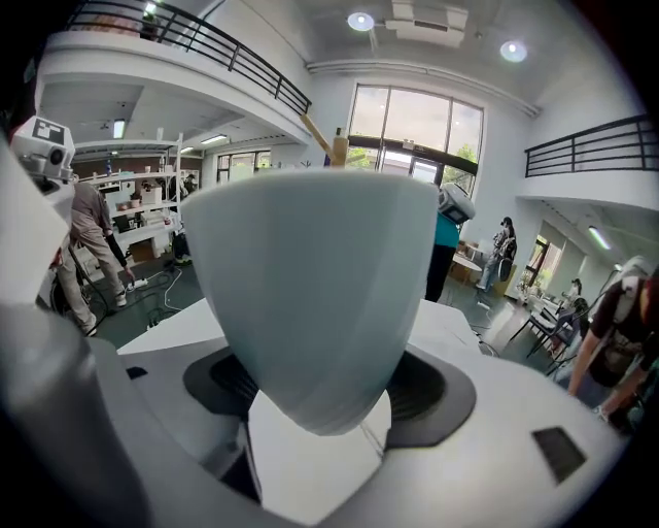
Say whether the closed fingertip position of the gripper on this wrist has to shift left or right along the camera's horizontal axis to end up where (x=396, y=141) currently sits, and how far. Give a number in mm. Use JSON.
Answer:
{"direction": "right", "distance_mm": 1692}

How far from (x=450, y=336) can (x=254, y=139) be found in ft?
18.455

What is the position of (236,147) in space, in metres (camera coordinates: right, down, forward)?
(-2.894, -3.562, 3.939)

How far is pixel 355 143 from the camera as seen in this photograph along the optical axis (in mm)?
3369

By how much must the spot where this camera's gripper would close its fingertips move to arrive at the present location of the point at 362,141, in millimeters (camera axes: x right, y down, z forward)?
(904, -2986, 3193)

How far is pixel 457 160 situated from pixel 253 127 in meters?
4.939

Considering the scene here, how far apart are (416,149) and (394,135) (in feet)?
2.001

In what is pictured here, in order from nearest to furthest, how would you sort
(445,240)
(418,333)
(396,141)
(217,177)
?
(418,333), (445,240), (396,141), (217,177)

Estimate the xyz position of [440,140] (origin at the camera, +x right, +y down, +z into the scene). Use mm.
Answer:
(2678, -2810, 2666)

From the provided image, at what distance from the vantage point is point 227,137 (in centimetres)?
303.9

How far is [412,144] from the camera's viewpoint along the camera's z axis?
294.9 cm

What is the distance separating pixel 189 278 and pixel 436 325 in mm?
2225

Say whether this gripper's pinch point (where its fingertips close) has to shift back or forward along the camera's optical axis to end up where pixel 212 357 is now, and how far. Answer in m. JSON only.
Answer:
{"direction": "back", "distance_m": 0.050}

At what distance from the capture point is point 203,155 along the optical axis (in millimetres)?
4213

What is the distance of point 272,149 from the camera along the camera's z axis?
384.3 centimetres

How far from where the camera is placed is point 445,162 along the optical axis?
2.822 meters

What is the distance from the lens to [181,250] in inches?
60.66

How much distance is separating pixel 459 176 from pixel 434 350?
14.646ft

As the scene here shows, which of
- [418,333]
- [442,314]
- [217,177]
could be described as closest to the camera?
[418,333]

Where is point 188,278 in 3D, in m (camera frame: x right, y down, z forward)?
(-1.632, 0.230, 1.483)

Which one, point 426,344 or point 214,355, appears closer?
point 214,355

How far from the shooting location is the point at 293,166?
3.844 metres

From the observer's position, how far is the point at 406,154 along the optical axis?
309.8cm

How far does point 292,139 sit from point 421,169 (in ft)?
10.638

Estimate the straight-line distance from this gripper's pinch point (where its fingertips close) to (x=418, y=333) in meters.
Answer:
0.344

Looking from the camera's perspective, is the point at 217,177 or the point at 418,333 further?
the point at 217,177

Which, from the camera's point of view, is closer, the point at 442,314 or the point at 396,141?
the point at 442,314
